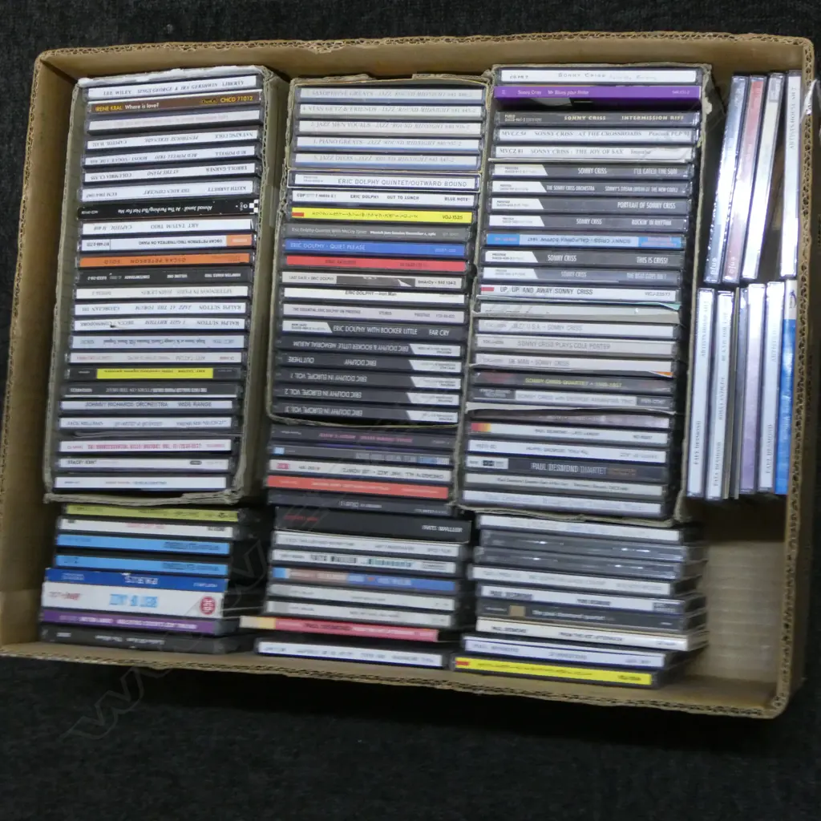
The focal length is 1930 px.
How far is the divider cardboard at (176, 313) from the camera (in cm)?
130.2
